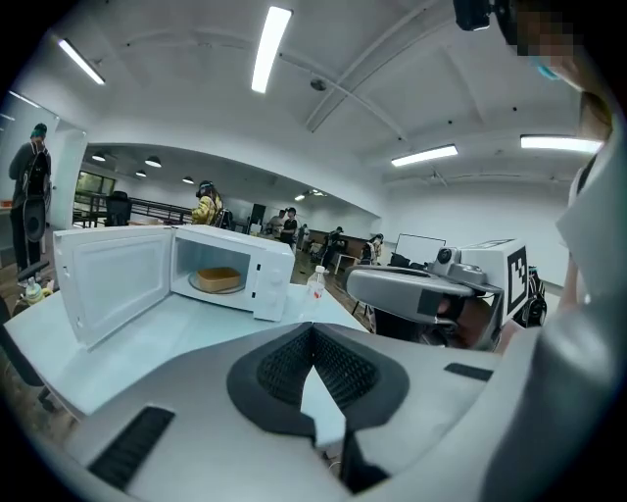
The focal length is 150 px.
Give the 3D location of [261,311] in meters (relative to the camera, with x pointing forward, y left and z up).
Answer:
(0.462, 0.174, -0.205)

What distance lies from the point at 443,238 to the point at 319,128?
11.647ft

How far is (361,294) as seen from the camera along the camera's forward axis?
0.348 feet

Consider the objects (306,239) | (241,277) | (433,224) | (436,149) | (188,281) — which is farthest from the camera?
(306,239)

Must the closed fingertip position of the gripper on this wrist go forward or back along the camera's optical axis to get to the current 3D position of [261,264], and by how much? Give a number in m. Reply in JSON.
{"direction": "forward", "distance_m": 0.357}

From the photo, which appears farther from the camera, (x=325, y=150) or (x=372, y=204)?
(x=372, y=204)

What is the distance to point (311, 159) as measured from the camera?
291.7 centimetres

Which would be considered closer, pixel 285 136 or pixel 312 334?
pixel 312 334

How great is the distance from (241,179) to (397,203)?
4.817m

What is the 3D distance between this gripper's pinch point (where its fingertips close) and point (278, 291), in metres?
0.379

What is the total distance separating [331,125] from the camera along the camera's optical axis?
2483mm

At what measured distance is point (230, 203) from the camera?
4359mm

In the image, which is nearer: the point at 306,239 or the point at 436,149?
the point at 436,149

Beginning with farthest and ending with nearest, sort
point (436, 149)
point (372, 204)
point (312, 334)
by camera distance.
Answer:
point (372, 204), point (436, 149), point (312, 334)

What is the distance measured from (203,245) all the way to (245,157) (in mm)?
2617

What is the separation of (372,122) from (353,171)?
52.74 inches

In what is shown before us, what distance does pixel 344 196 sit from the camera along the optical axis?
11.242 ft

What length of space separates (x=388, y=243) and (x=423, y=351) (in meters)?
4.258

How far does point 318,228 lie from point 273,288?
200.36 inches

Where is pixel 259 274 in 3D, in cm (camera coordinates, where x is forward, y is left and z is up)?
(45.0, 17.0, -7.5)

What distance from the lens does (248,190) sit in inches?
175.33

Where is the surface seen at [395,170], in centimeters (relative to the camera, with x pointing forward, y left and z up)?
(325.3, -211.6, 206.5)

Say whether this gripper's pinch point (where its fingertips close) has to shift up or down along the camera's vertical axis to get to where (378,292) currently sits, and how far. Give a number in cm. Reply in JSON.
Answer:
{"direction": "up", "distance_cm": 2.3}

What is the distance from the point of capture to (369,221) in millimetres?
4375

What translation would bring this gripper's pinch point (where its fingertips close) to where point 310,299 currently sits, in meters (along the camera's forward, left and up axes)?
(0.441, 0.019, -0.136)

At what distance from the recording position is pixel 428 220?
9.493 feet

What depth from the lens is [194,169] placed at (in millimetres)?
3595
